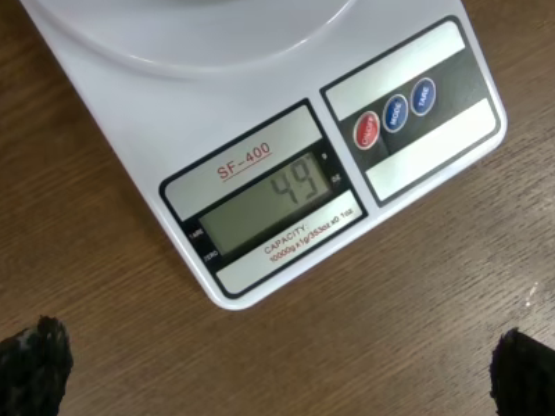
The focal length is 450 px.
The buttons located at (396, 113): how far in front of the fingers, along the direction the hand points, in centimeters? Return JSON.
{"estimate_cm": 11.3}
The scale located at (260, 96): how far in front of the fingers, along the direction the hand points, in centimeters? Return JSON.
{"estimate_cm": 10.1}
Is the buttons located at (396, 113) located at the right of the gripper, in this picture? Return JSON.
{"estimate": true}
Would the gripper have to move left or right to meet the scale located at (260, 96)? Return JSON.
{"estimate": "left"}
